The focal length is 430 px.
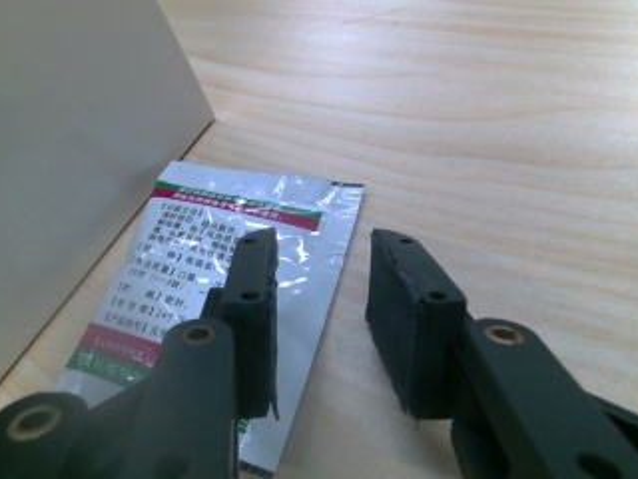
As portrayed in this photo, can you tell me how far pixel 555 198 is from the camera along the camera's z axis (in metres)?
0.12

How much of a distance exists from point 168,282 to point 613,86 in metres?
0.15

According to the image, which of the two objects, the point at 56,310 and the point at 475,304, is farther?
the point at 56,310

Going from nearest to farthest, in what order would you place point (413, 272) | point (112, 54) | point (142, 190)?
point (413, 272) < point (112, 54) < point (142, 190)

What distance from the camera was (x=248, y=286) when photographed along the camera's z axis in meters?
0.08

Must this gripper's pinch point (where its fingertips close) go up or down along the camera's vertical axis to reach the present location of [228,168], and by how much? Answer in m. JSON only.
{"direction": "up", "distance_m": 0.032}

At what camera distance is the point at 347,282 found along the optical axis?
12.0 cm

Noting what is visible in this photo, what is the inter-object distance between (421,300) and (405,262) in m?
0.01

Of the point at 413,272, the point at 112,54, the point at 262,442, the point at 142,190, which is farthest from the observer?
the point at 142,190

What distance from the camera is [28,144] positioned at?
10.8 cm

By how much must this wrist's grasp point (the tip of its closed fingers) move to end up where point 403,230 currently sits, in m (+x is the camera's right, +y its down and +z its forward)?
(0.024, -0.009, 0.013)

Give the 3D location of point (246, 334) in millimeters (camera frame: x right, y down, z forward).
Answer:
(-12, 16, 73)

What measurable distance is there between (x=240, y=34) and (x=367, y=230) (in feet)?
0.40

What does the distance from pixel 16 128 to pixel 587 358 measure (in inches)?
5.78

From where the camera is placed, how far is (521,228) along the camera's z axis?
119 mm

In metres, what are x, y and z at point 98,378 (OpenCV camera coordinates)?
(-0.062, 0.039, 0.117)

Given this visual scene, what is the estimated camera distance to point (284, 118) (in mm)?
160

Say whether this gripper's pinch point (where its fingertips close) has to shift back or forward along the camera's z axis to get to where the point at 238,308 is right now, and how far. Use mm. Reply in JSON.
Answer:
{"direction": "back", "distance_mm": 41}

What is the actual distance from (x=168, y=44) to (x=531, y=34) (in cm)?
12.5

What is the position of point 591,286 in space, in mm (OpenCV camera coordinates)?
(65, 11, 108)

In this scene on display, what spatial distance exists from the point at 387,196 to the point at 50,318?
4.44 inches

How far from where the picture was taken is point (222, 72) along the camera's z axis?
18.2 cm

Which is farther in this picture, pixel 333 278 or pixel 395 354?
pixel 333 278

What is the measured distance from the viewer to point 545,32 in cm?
15.5

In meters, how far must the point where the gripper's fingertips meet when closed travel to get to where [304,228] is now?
0.02

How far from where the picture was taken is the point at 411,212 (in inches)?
5.05

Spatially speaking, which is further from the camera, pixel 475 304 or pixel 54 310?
pixel 54 310
